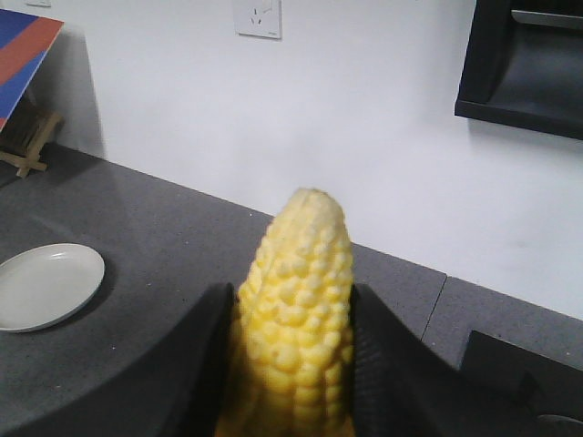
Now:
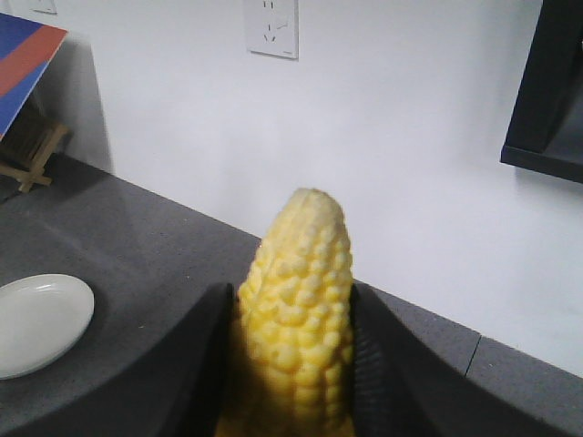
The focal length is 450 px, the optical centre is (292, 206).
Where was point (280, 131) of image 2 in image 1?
[266, 106]
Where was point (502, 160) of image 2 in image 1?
[456, 114]
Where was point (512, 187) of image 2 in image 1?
[466, 137]
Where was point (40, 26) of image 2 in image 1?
[35, 18]
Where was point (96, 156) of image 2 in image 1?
[88, 142]
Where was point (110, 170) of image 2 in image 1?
[103, 155]
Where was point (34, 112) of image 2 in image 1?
[26, 102]
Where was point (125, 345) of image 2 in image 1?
[135, 299]
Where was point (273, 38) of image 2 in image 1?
[259, 21]
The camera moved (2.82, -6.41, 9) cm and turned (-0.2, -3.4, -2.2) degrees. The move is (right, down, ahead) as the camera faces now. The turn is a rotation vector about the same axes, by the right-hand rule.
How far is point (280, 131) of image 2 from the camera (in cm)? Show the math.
Match in image 1: (266, 106)
Lens distortion: small
With the camera's turn undone = (266, 106) rotated by (0.2, 3.4, 2.2) degrees = (297, 104)
Disparity in y = 104 - 131 = -27 px
Pixels from centre = 104 - 206 = -102 px
Depth = (focal length × move down - pixels from centre × move ahead) / disparity = (450 × (-6.41) - (-102) × 9) / (-27) = (-2884.5 - (-918)) / (-27) = -1966.5 / (-27) = 72.8 cm
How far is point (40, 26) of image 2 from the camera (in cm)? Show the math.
Match in image 1: (35, 18)
Lens distortion: small
With the camera's turn undone = (35, 18) rotated by (0.2, 3.4, 2.2) degrees = (76, 13)
Disparity in x = 76 - 40 = 36 px
Pixels from centre = 76 - 292 = -216 px
Depth = (focal length × move right - pixels from centre × move ahead) / disparity = (450 × 2.82 - (-216) × 9) / 36 = (1269 - (-1944)) / 36 = 3213 / 36 = 89.2 cm
